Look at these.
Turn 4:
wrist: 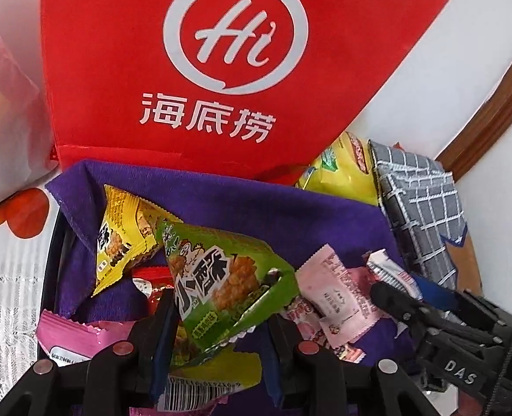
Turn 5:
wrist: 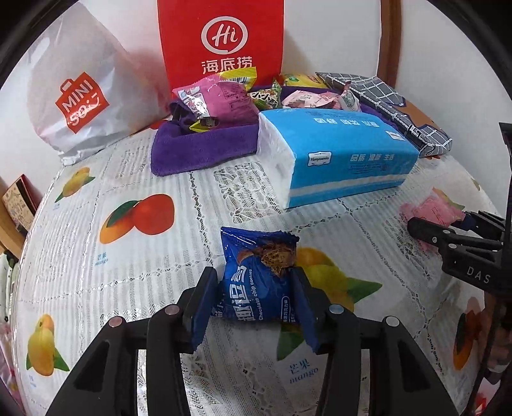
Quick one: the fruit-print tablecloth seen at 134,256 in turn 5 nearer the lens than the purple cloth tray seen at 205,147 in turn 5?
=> Yep.
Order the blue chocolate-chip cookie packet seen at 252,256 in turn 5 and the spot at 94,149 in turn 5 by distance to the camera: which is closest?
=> The blue chocolate-chip cookie packet seen at 252,256 in turn 5.
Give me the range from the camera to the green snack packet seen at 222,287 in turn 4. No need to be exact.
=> Roughly 8 cm.
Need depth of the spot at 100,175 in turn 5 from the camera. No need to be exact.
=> Roughly 21 cm.
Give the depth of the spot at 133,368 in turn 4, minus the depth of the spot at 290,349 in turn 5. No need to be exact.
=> -3 cm.
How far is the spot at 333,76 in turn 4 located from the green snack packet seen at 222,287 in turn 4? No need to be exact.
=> Roughly 16 cm.
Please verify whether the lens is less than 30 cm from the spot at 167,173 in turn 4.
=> Yep.
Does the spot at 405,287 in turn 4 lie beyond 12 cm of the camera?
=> Yep.
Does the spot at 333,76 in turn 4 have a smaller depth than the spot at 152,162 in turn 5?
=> Yep.
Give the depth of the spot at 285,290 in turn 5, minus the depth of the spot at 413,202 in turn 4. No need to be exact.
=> -26 cm.
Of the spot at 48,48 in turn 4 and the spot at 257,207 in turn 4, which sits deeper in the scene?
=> The spot at 257,207 in turn 4.
